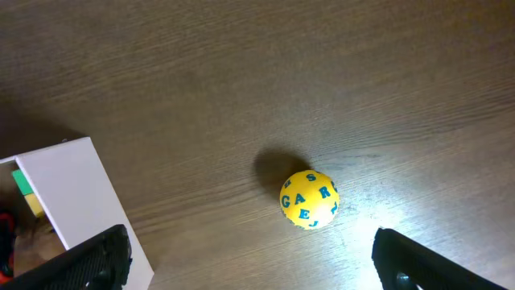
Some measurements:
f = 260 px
For the shortest reach from an image edge to the box seen at (61, 167), should the arm enter from the right or left edge? -> left
If the robot was trying to centre the box seen at (61, 167), did its aim overshoot to the right? -> yes
